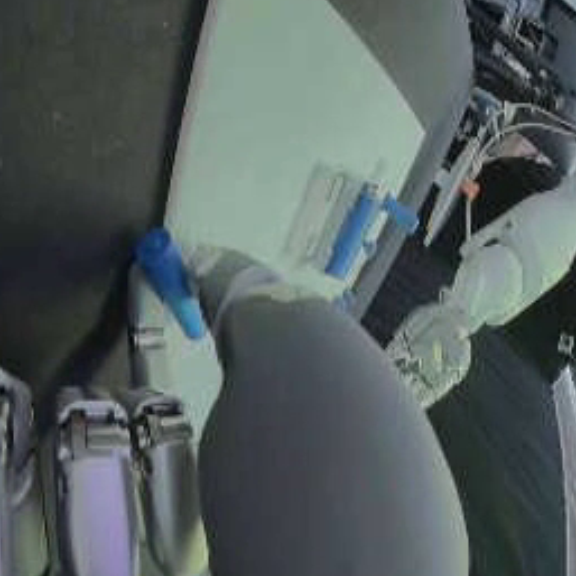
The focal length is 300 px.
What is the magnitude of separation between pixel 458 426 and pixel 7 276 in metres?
1.713

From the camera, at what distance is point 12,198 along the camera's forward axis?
0.059m

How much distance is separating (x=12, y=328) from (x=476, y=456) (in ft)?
5.710

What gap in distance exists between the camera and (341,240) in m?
0.237

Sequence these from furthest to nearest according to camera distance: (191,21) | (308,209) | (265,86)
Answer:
(308,209), (265,86), (191,21)

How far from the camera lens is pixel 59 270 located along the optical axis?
0.268 feet

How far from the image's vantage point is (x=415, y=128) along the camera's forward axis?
341mm

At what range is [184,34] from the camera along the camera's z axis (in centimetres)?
8.4

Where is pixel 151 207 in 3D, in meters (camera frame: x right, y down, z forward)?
(-0.050, -0.026, 0.106)

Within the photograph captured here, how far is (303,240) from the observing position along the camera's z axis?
0.695ft

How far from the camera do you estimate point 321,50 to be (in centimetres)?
14.1

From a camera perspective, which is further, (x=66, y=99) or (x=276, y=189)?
(x=276, y=189)

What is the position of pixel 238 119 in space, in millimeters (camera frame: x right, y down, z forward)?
(-18, -56, 120)

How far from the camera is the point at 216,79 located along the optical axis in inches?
3.97

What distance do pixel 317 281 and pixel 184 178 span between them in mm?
208

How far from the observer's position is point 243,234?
0.163 metres

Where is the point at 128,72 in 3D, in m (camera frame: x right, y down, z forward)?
(-0.043, -0.054, 0.075)

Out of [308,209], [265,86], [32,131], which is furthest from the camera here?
[308,209]

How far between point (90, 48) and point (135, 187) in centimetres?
4.3

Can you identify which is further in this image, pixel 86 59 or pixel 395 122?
pixel 395 122

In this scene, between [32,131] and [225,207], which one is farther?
[225,207]

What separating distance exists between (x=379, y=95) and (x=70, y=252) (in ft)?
0.733

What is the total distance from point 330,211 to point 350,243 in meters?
0.036
